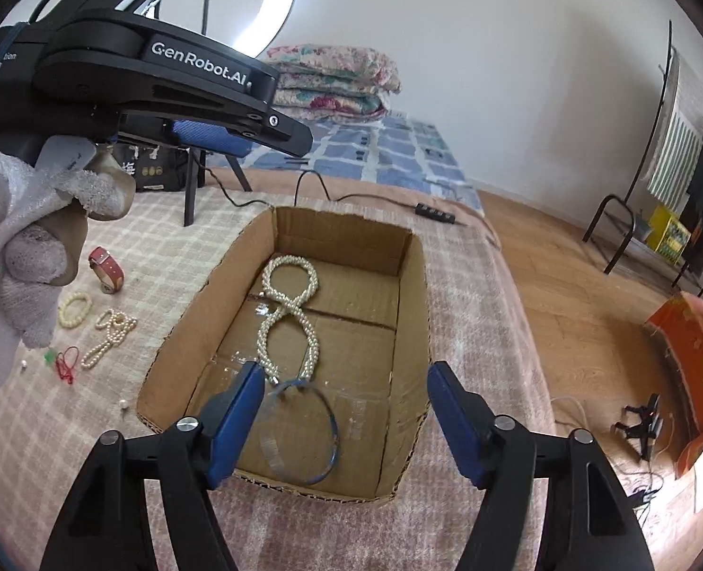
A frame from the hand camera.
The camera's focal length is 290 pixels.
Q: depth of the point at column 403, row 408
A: 19.1 centimeters.
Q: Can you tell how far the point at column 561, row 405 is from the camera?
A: 56.2 centimeters.
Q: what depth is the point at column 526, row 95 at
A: 107.9 centimeters.
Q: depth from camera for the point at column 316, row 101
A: 91.5 centimeters.
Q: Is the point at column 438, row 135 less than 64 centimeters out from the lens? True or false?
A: False.
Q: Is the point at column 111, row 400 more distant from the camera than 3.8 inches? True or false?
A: True.
